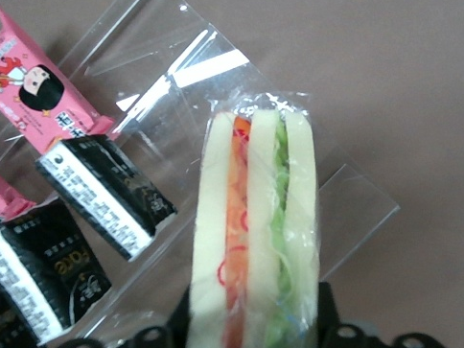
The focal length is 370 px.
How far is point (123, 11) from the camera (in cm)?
32.3
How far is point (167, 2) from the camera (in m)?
0.323
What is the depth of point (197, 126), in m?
0.339
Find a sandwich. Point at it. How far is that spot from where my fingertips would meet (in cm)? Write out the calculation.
Where the fingertips would meet: at (261, 298), depth: about 15.5 cm
Sandwich: at (252, 337), depth: about 11.7 cm
Ahead = object depth - fingertip depth = 11.7 - 15.5 = -3.8 cm
Right of the fingertips: about -0.1 cm
Down from the fingertips: about 0.0 cm
Distance = sqrt(ahead^2 + right^2 + down^2) = sqrt((-3.8)^2 + (-0.1)^2 + 0.0^2) = 3.8 cm
